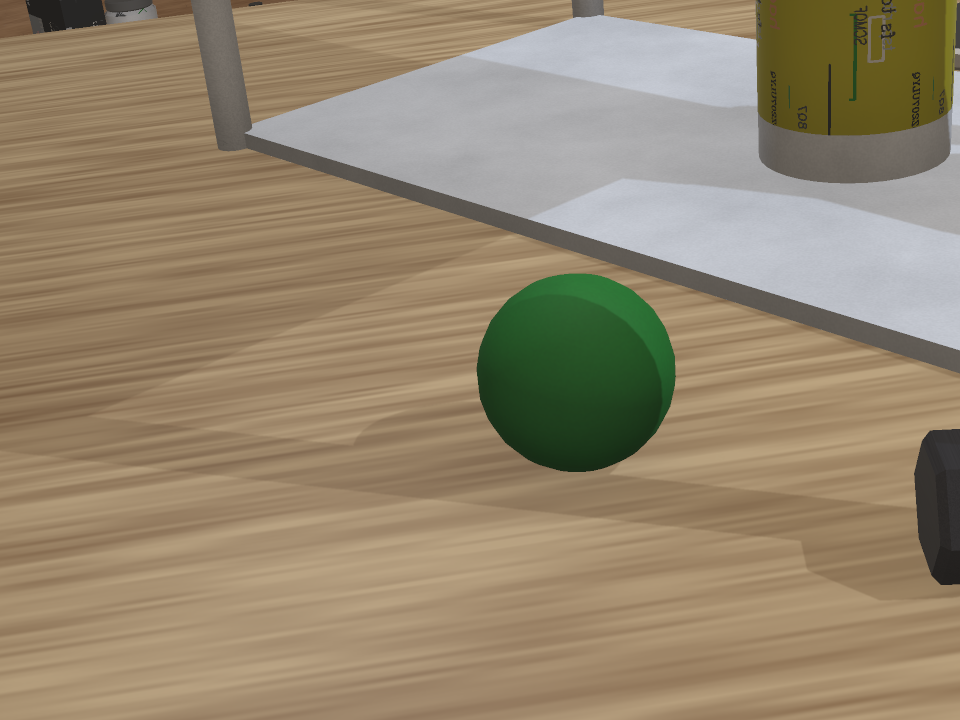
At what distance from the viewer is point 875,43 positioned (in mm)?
434

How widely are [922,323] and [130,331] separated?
0.699ft

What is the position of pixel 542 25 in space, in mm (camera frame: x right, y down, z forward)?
(28, -152, 686)

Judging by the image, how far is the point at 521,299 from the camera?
1.042 feet

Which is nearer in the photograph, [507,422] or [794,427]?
[507,422]

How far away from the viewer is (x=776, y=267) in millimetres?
404

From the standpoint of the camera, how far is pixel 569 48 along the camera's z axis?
623 millimetres

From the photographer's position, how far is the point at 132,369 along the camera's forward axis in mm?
401

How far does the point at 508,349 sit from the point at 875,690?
10.1 centimetres

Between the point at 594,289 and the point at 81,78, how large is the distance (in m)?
0.437

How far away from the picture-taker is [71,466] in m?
0.356

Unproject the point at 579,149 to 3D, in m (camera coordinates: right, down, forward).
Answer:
(0.033, -0.071, 0.507)

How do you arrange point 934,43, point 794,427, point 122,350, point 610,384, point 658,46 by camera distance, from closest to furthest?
1. point 610,384
2. point 794,427
3. point 122,350
4. point 934,43
5. point 658,46

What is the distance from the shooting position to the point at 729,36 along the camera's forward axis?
0.615 metres

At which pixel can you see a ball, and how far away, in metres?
[576, 372], 0.305 metres

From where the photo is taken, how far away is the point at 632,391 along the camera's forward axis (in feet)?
1.011

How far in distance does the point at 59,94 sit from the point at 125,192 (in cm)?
15.3
